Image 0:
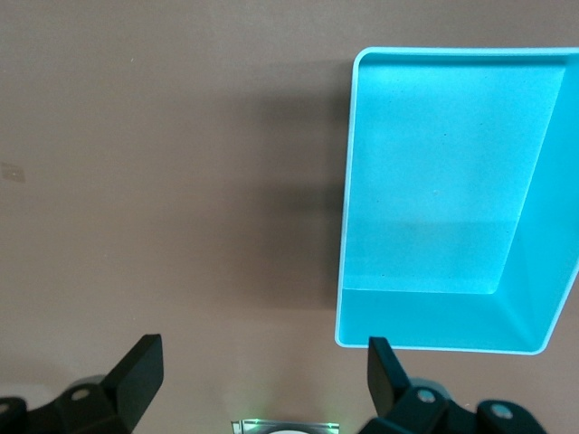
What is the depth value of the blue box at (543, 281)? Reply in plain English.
The blue box at (543, 281) sits about 40 centimetres away.
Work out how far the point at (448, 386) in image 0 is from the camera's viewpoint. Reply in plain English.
57 centimetres or so.
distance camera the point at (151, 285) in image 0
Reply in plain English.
Approximately 52 centimetres.
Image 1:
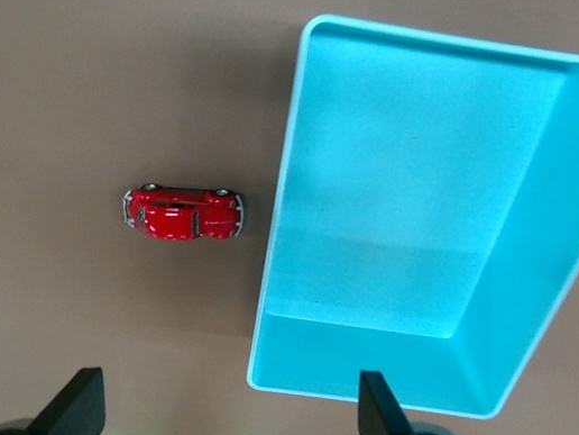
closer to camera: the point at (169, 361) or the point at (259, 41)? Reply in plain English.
It looks like the point at (259, 41) is nearer.
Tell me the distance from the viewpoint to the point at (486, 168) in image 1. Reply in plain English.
Approximately 42 centimetres.
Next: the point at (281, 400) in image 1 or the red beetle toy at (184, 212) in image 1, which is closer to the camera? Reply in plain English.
The closer one is the red beetle toy at (184, 212) in image 1.
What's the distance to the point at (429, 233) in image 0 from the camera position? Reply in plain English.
Depth: 46 centimetres.
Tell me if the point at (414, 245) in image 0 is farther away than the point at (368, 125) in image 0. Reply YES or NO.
YES
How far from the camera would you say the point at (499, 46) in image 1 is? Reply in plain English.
Estimated at 28 centimetres.
